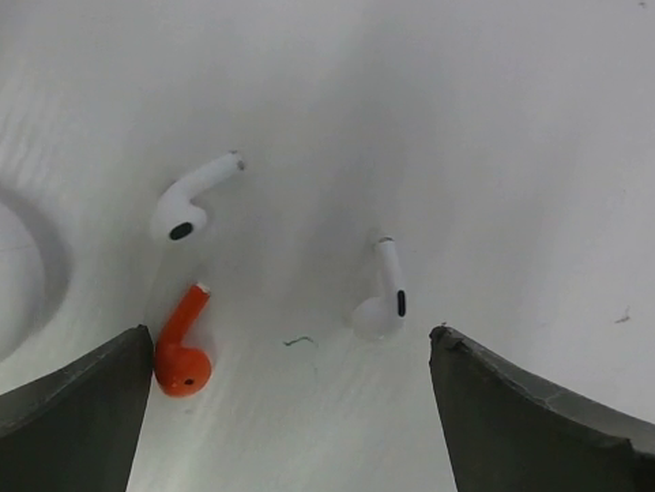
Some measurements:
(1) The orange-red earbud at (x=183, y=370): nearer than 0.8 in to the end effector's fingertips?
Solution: no
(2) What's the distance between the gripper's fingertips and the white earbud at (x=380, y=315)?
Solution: 4 cm
